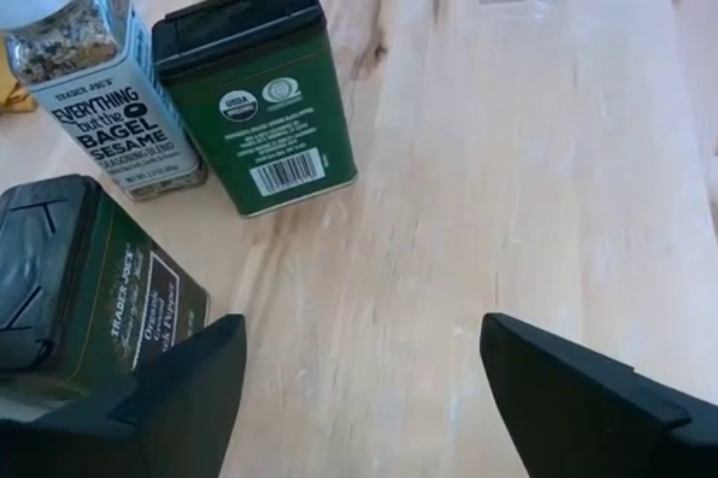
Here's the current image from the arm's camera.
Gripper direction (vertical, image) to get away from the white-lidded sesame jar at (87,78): down.
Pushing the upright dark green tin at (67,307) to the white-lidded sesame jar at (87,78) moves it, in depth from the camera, farther
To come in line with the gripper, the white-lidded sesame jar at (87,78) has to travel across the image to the right.
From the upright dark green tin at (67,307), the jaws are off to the right as seen in the photo.
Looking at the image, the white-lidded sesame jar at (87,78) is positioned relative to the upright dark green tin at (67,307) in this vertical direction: up.
